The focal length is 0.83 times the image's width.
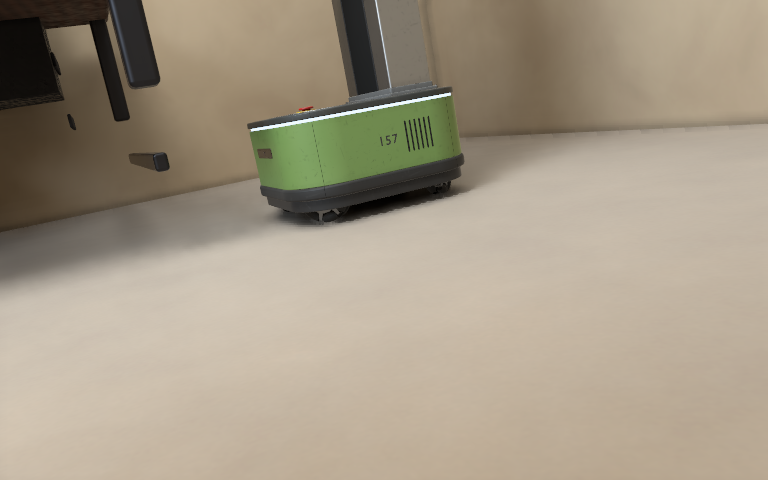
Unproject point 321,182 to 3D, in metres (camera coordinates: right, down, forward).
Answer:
(-0.135, -0.124, 1.378)

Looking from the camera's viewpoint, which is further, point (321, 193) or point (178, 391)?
point (321, 193)

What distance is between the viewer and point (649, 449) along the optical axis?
40.2 centimetres

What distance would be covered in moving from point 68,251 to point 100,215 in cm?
91.1

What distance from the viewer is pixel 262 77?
2985 millimetres

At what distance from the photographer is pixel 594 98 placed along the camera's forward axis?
92.52 inches

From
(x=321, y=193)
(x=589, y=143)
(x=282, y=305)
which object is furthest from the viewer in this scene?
(x=589, y=143)

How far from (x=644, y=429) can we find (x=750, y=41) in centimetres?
171.1

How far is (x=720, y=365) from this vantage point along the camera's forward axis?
490 millimetres

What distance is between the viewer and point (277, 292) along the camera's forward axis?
0.93m

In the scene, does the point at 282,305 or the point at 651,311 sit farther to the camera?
the point at 282,305

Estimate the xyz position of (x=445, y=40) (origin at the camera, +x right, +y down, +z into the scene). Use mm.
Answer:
(307, -995, 3187)

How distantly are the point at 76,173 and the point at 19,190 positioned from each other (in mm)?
227

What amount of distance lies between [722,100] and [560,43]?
73.3 cm

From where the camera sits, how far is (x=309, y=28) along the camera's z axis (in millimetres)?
3046

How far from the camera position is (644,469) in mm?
383

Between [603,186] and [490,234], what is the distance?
1.218 ft

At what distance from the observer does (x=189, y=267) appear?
1.22 metres

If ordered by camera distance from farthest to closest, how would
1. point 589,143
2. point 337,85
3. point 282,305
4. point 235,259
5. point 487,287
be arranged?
point 337,85 → point 589,143 → point 235,259 → point 282,305 → point 487,287

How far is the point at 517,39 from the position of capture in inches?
105.19

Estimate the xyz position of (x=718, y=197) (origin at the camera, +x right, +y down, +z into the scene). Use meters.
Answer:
(0.536, -0.068, 1.025)

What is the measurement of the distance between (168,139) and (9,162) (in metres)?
0.63

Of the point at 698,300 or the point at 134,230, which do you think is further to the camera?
the point at 134,230
